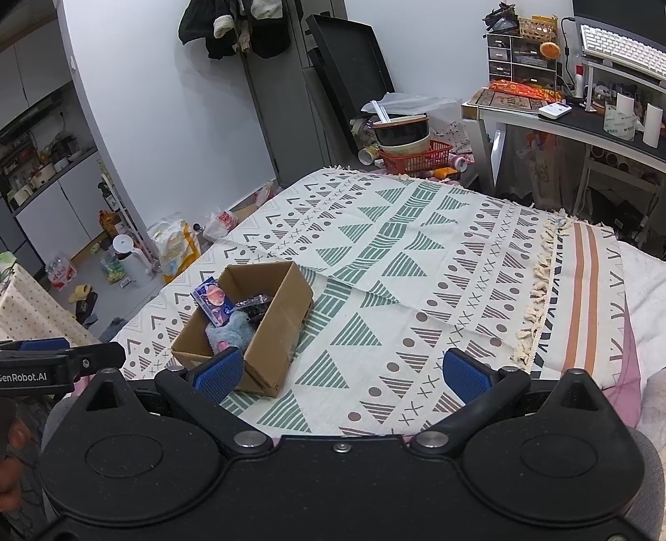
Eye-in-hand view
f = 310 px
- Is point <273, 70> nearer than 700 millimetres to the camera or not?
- No.
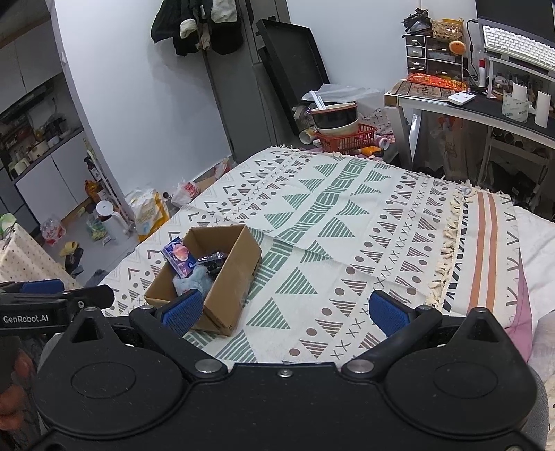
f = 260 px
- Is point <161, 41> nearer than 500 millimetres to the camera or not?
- No.
